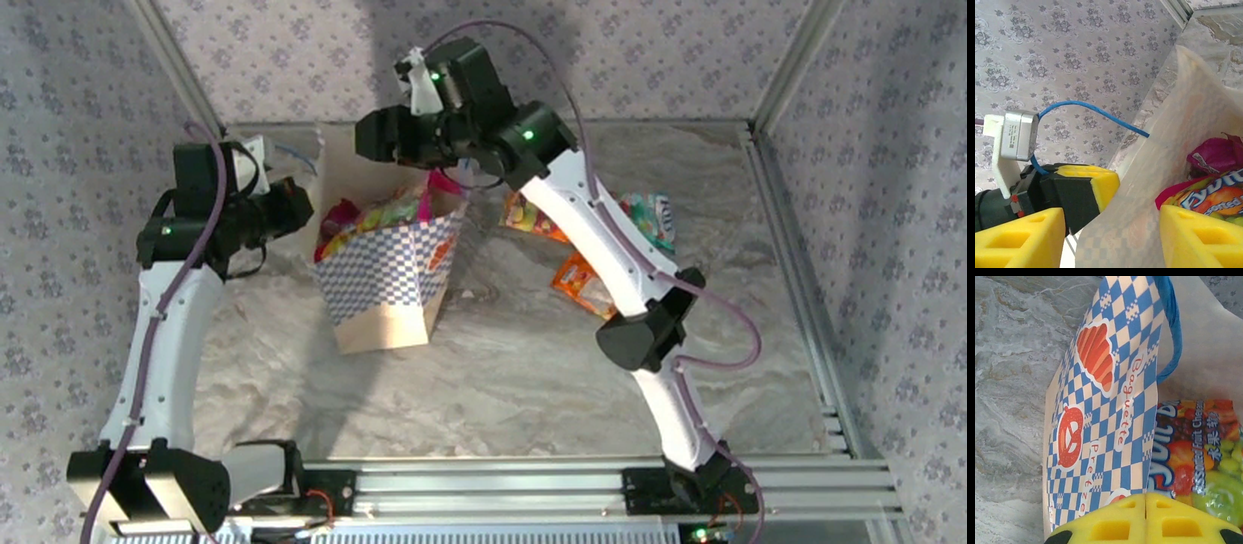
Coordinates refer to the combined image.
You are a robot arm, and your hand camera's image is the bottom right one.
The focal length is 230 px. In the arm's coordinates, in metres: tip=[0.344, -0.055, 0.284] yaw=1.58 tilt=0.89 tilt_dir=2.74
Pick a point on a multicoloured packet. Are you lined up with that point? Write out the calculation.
Multicoloured packet: pixel (1202, 464)
Where the gripper would land if lowered vertically: (1103, 504)
Offset right in the image ≈ 0.083 m
Offset up in the image ≈ 0.029 m
Image right, in the arm's axes = (cos(yaw), sin(yaw)) = (cos(1.58), sin(1.58)) = (-0.009, 1.000)
Image up, in the arm's axes = (-sin(yaw), cos(yaw)) = (-1.000, -0.009)
Move = offset right * image right + offset up * image up = 0.083 * (-0.009, 1.000) + 0.029 * (-1.000, -0.009) = (-0.030, 0.083) m
Target = tip + move = (0.344, -0.055) + (-0.030, 0.083) = (0.314, 0.028) m
Length of the move = sqrt((-0.030)^2 + 0.083^2) = 0.088 m
Lined up (within 0.02 m)? 0.088 >= 0.02, so no
